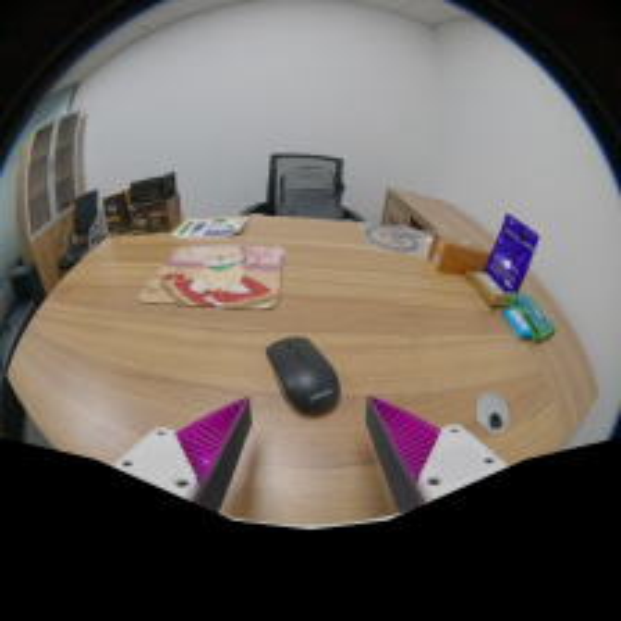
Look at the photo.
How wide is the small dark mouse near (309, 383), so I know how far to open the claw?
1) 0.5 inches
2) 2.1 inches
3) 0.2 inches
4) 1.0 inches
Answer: 2)
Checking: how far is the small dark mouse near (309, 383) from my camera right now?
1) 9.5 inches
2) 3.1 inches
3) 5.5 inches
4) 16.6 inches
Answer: 1)
